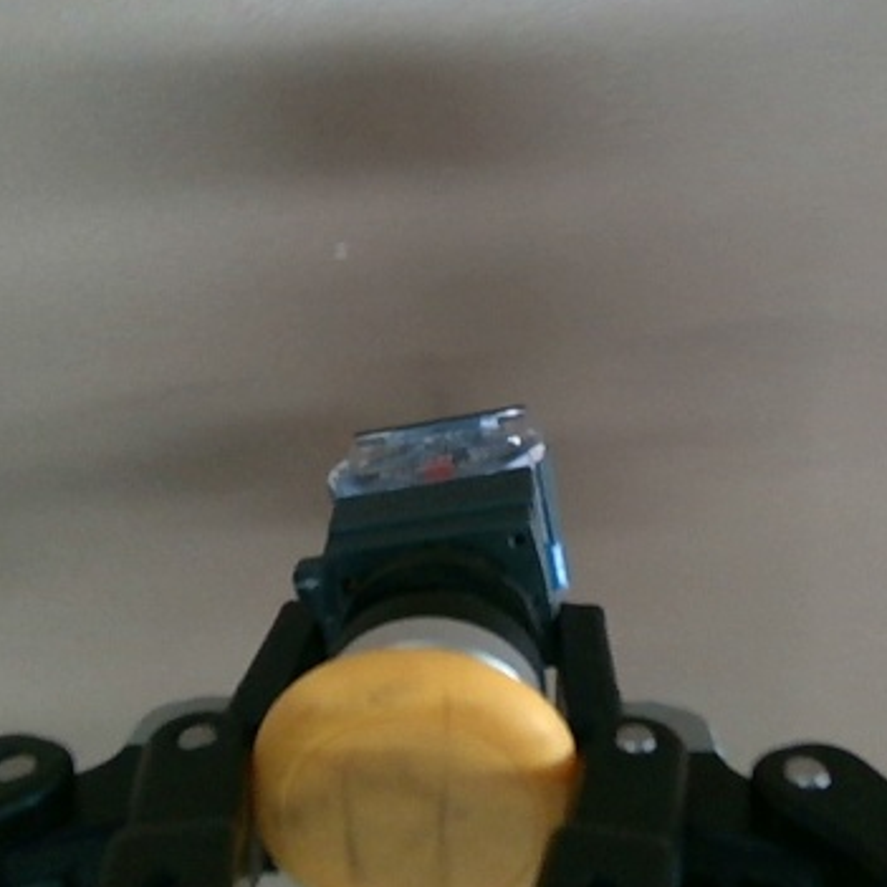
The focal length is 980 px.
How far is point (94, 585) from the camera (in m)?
0.24
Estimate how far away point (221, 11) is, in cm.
20.9
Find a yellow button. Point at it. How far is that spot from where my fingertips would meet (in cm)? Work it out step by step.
Where the fingertips would meet: at (447, 665), depth: about 16.4 cm
Yellow button: at (413, 772), depth: about 10.8 cm
Ahead = object depth - fingertip depth = 10.8 - 16.4 = -5.6 cm
Right of the fingertips: about 0.0 cm
Down from the fingertips: about -0.9 cm
Total distance = sqrt(ahead^2 + right^2 + down^2) = sqrt((-5.6)^2 + 0.0^2 + (-0.9)^2) = 5.7 cm
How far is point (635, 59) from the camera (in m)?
0.22
